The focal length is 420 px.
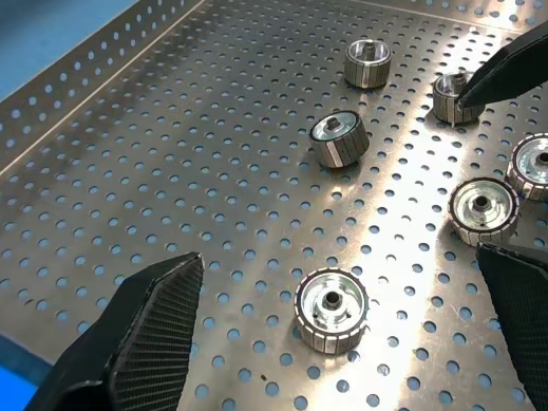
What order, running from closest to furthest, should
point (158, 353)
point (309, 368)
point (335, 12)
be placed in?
point (158, 353)
point (309, 368)
point (335, 12)

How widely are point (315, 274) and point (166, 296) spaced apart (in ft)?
0.456

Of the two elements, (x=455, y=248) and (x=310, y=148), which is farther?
(x=310, y=148)

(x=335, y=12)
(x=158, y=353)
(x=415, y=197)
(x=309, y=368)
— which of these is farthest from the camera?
(x=335, y=12)

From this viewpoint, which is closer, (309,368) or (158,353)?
(158,353)

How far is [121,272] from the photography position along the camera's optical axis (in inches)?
9.93

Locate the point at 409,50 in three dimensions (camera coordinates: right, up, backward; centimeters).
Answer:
(11.8, 13.6, -35.8)

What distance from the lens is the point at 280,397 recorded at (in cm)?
20.5

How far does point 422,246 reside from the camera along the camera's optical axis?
248 millimetres

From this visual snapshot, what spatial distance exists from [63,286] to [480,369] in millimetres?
234

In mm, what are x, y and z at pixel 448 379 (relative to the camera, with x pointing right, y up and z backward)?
(88, -88, -205)

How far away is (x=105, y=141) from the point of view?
1.045 ft

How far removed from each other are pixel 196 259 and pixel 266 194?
0.177m

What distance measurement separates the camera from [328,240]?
0.254 metres

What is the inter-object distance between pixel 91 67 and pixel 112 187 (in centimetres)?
12.5

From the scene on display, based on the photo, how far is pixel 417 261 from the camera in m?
0.241

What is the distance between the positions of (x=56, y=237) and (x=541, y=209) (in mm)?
306

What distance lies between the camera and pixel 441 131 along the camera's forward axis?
29.8 cm

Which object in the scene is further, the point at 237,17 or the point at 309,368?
the point at 237,17

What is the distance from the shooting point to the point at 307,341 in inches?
8.61

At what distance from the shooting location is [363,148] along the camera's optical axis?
280mm

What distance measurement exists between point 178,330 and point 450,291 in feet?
0.611

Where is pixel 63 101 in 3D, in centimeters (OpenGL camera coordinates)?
(-16.4, 8.1, -33.6)
